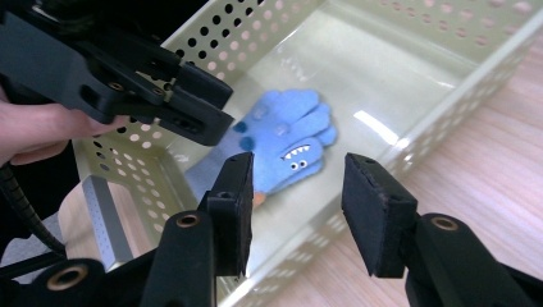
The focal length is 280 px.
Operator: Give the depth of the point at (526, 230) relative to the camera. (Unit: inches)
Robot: 6.4 inches or so.
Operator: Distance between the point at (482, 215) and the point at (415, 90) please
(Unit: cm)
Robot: That's roughly 10.4 centimetres.
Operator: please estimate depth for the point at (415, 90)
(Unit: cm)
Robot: Depth: 22.3 centimetres.
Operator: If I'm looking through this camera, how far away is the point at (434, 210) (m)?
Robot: About 0.185 metres from the camera.
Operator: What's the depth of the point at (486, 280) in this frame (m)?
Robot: It's 0.051 metres away.
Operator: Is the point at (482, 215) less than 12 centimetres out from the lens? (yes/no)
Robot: No
